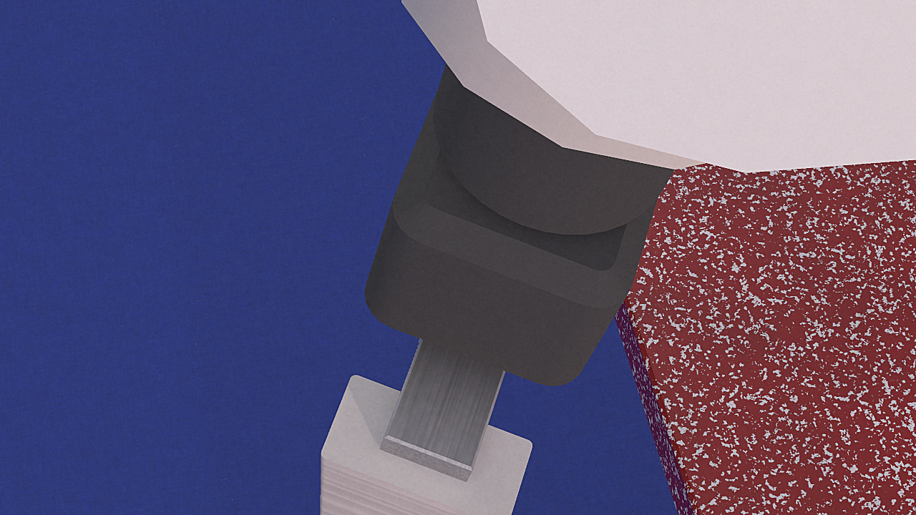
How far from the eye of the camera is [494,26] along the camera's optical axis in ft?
0.546

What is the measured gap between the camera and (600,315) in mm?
274

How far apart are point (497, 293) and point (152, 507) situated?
129.6 cm

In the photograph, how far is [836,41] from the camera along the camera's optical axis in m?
0.175

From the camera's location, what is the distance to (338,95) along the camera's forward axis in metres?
1.823

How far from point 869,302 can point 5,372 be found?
41.41 inches

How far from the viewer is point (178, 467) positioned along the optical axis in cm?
154.2

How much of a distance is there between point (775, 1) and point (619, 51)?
0.017 meters

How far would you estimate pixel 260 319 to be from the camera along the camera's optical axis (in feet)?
5.391

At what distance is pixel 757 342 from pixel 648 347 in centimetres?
5.2

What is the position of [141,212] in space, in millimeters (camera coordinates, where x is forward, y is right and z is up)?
(1720, -338, 49)

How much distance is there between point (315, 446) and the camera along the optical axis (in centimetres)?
155.9

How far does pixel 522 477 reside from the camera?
0.296m

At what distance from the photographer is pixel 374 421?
0.971ft

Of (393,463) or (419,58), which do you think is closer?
(393,463)

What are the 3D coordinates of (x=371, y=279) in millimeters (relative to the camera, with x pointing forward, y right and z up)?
(291, -16, -4)

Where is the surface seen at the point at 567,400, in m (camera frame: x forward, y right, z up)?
(1.596, 0.109, -0.142)

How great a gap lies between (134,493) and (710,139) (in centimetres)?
140.0

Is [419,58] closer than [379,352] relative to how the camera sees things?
No

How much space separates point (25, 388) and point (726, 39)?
58.90 inches

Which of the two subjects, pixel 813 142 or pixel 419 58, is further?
pixel 419 58

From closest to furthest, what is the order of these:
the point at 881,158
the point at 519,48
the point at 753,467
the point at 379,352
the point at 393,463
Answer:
the point at 519,48 < the point at 881,158 < the point at 393,463 < the point at 753,467 < the point at 379,352

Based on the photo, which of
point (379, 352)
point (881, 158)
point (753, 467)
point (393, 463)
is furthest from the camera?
point (379, 352)
